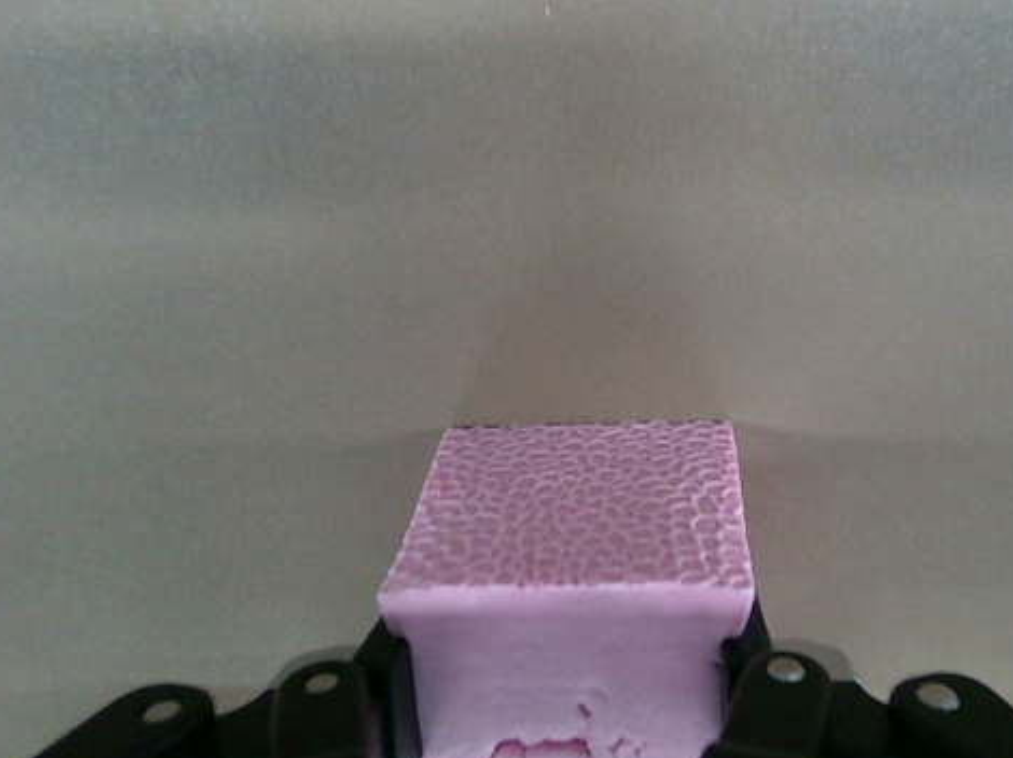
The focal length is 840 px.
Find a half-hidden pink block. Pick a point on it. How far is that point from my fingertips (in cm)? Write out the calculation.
Where the fingertips would meet: pixel (579, 597), depth: about 16.4 cm
Half-hidden pink block: pixel (570, 582), depth: about 12.6 cm
Forward = object depth - fingertip depth = 12.6 - 16.4 = -3.8 cm
Right of the fingertips: about 0.1 cm
Down from the fingertips: about -1.6 cm
Total distance = sqrt(forward^2 + right^2 + down^2) = sqrt((-3.8)^2 + 0.1^2 + (-1.6)^2) = 4.1 cm
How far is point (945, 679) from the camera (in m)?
0.11
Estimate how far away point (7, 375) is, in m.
0.18
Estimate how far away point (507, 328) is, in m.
0.17
